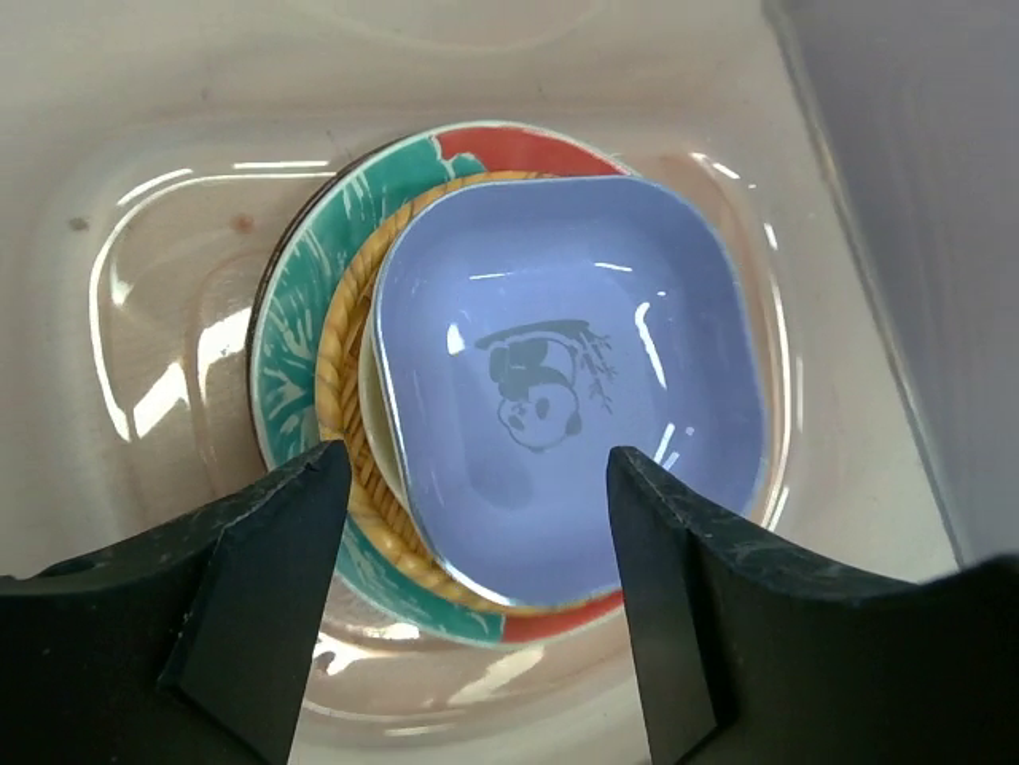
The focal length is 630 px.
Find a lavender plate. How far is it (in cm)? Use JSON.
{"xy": [561, 322], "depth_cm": 25.1}
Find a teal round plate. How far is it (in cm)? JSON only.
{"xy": [324, 239], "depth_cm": 23.4}
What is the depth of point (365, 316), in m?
0.23
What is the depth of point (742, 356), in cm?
24.5
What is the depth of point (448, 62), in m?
0.29
